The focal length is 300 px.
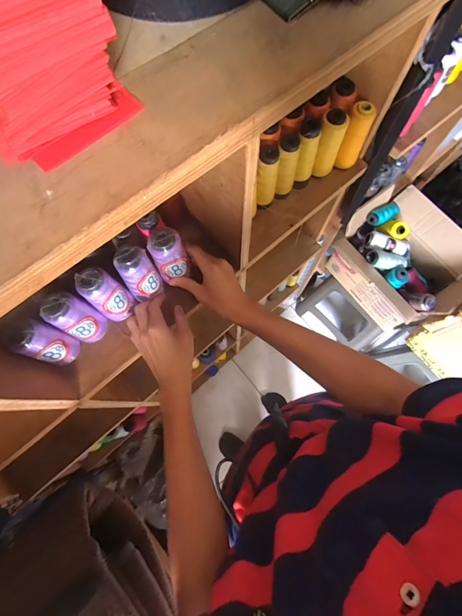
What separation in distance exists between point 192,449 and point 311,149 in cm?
48.4

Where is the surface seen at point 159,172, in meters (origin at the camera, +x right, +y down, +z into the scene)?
(-0.054, -0.101, 0.224)

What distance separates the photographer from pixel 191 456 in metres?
0.38

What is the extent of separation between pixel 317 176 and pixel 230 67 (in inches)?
13.12

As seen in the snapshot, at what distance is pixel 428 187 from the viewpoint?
138.5cm

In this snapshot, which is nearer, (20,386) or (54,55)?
(54,55)

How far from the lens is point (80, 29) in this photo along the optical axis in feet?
0.61

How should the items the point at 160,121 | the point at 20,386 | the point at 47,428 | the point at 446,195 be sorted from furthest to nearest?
the point at 446,195
the point at 47,428
the point at 20,386
the point at 160,121

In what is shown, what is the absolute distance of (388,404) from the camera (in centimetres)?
35.9

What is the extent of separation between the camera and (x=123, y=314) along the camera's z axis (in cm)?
46.2

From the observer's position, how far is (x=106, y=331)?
47.3cm

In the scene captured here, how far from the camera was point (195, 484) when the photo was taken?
0.36 metres

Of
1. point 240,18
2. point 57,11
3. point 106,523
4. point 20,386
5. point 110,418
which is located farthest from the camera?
point 110,418

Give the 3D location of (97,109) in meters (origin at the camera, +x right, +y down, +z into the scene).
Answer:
(-0.101, -0.151, 0.228)

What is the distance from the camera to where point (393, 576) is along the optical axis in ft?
0.60

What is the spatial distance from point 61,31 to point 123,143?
6.7cm

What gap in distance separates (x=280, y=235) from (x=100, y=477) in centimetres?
104.2

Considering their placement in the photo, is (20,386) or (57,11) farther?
(20,386)

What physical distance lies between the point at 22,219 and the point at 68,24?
0.12m

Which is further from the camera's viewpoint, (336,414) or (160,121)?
(336,414)

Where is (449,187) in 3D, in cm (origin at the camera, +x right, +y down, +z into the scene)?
(99.7, -54.9, 137.0)

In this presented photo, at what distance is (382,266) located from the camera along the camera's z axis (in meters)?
0.83

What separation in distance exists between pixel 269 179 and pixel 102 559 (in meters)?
0.61
